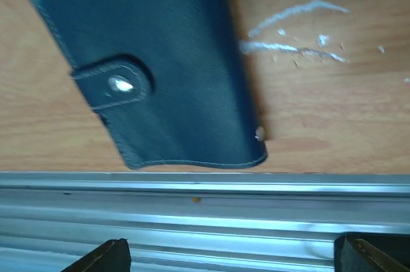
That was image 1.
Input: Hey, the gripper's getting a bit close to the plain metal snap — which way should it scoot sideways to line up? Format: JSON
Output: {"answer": "left"}
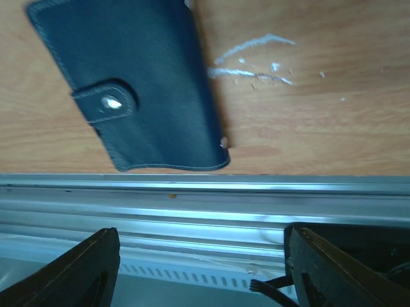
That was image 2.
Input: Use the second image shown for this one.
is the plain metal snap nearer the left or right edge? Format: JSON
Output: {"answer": "left"}
